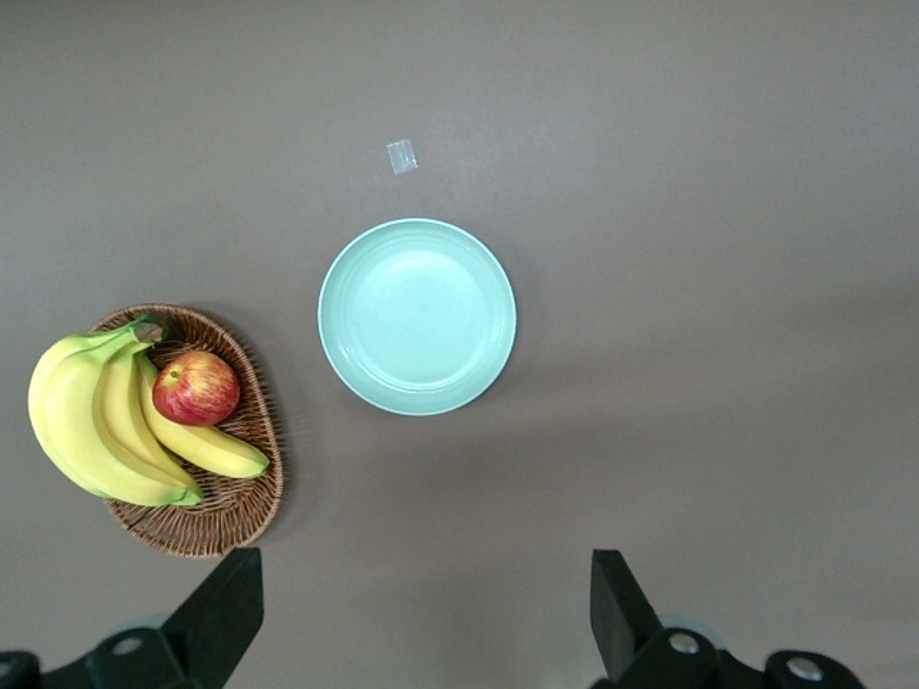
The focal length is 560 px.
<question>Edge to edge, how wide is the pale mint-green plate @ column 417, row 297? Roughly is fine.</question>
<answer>0.20 metres</answer>
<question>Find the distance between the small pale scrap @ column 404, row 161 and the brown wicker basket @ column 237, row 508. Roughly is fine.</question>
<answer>0.42 metres</answer>
